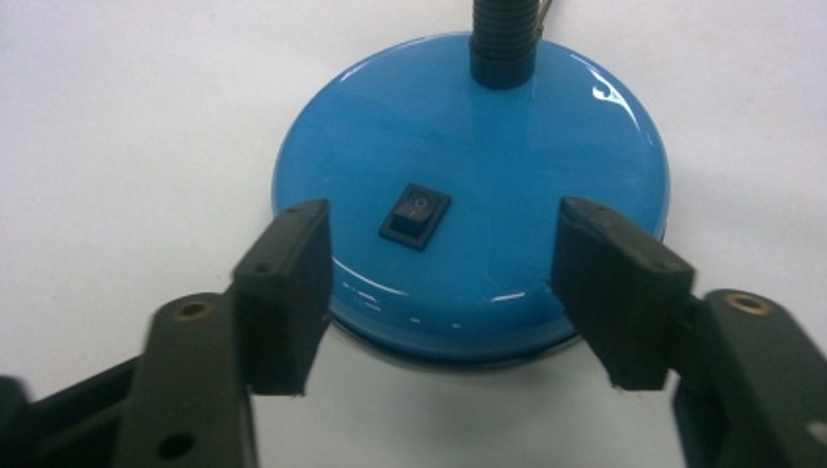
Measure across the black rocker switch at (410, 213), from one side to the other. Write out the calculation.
Physical size: about 1.4 cm
Edge pixels: (395, 205), (434, 226)
Size in the image = sqrt((434 - 395)^2 + (226 - 205)^2) = 44 px
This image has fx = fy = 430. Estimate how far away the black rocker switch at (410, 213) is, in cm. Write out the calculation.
Depth = focal length * physical size / size in the image = 430 * 1.4 / 44 = 13.7 cm
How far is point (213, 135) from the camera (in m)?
0.200
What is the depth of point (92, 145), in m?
0.206
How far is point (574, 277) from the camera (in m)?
0.091
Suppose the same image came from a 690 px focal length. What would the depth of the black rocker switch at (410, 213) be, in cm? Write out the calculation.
Depth = focal length * physical size / size in the image = 690 * 1.4 / 44 = 22.0 cm
